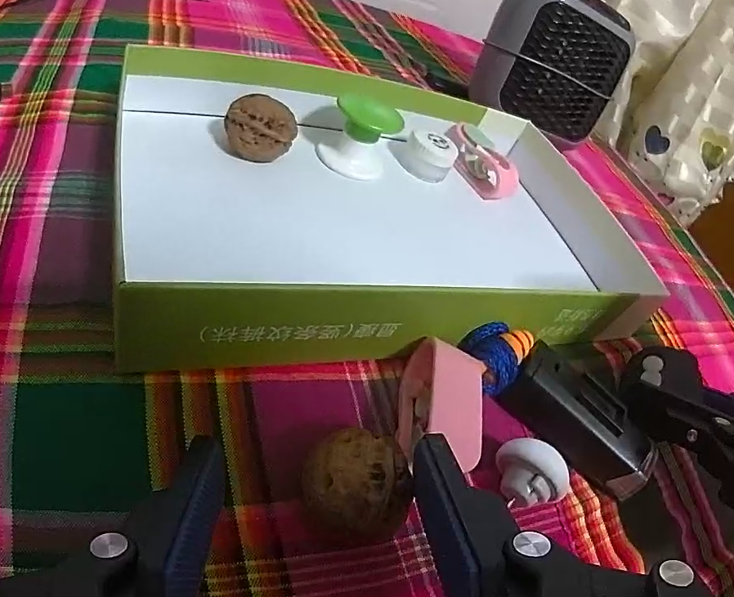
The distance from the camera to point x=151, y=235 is 0.162 meters.
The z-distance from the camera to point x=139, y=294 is 0.105 meters.
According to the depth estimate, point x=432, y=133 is 0.257 meters from the camera.
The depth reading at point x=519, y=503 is 0.142 meters.
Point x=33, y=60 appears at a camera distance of 0.211 meters.
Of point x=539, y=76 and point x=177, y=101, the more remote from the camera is point x=539, y=76.
